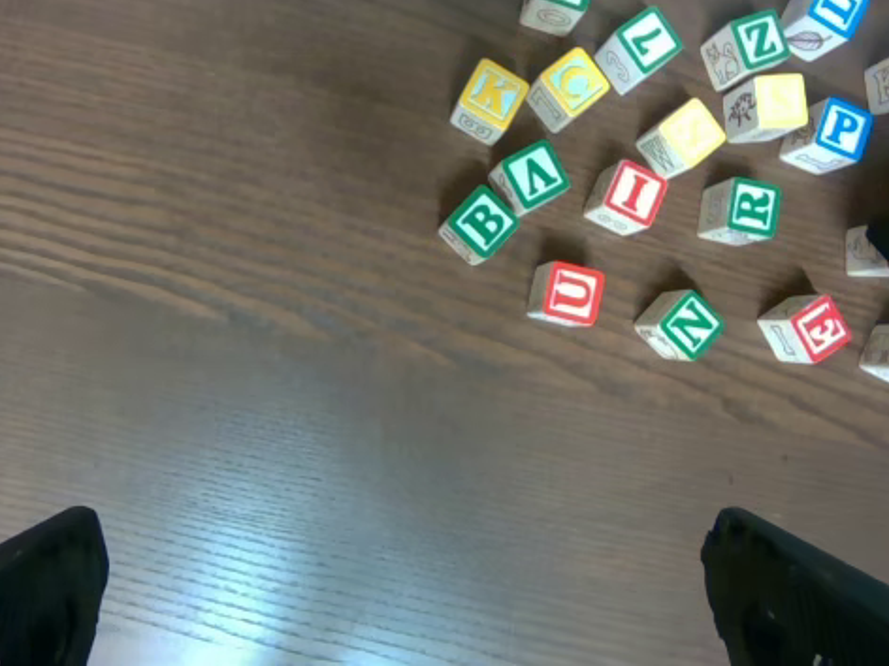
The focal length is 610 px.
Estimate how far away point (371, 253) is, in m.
0.35
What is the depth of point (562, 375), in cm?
36.3
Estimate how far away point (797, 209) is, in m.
0.38
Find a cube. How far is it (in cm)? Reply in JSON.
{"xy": [641, 47], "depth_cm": 33.8}
